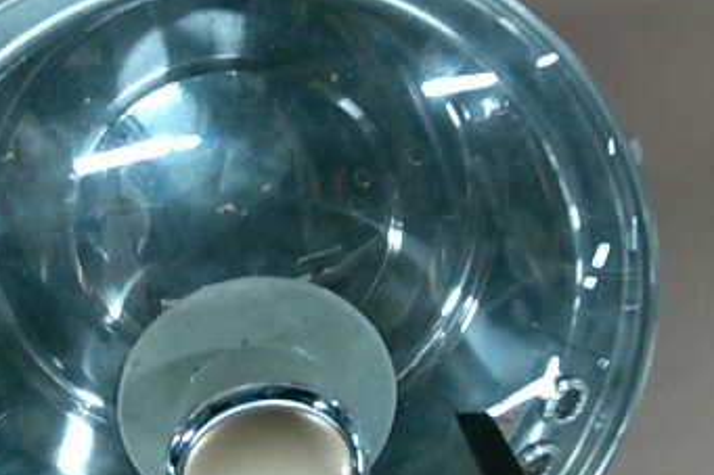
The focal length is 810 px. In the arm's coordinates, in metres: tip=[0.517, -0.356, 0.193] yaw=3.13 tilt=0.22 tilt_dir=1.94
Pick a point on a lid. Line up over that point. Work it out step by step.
Lid: pixel (195, 99)
Spot straight below the gripper: (210, 369)
Error right in the image ≈ -0.001 m
Error up in the image ≈ 0.028 m
Image right, in the arm's axes = (cos(yaw), sin(yaw)) = (cos(3.13), sin(3.13)) = (-1.000, 0.012)
Image up, in the arm's axes = (-sin(yaw), cos(yaw)) = (-0.012, -1.000)
Move = error right × image right + error up × image up = -0.001 × (-1.000, 0.012) + 0.028 × (-0.012, -1.000) = (0.001, -0.028) m
Target = tip + move = (0.517, -0.356) + (0.001, -0.028) = (0.518, -0.384) m
Distance to move = √(0.001² + (-0.028)²) = 0.028 m
Lined up before the move (within 0.02 m)? 0.028 ≥ 0.02, so no
